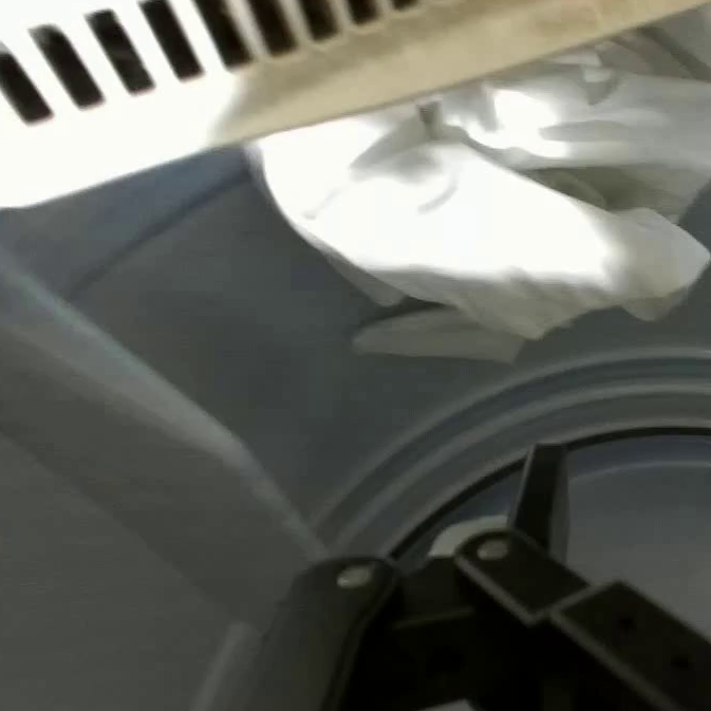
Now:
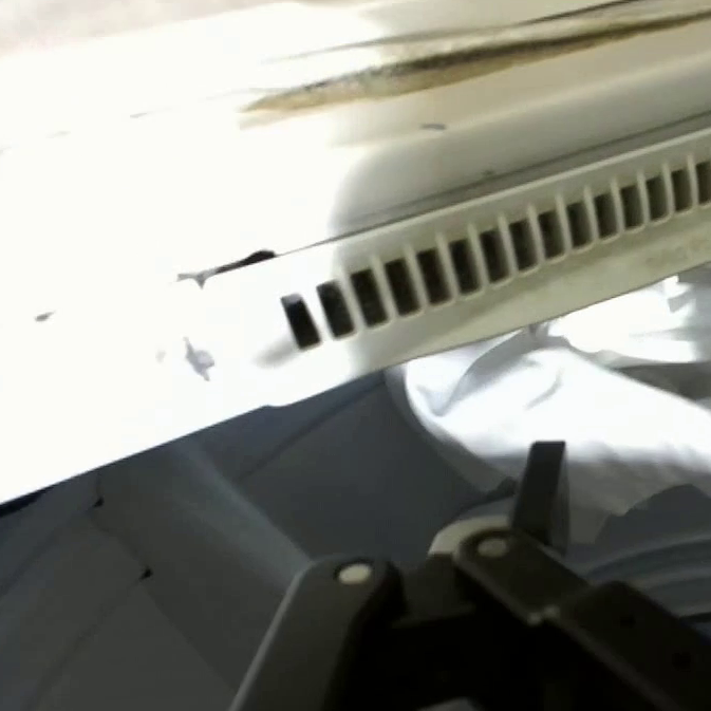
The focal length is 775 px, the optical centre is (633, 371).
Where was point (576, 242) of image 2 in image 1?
out of view
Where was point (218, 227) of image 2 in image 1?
out of view
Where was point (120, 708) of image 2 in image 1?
out of view
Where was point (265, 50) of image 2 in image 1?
out of view
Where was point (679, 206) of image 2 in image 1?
out of view
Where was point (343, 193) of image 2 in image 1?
out of view
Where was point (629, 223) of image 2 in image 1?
out of view
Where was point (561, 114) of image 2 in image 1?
out of view
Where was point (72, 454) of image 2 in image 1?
out of view
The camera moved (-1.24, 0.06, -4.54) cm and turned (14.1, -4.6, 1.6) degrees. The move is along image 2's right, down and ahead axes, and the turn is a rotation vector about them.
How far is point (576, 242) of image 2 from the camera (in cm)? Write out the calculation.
Same point in image 1: out of view, so can't triangulate
Depth ≈ 22.7 cm
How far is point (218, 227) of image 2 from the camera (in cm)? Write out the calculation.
Same point in image 1: out of view, so can't triangulate
Depth ≈ 17.6 cm
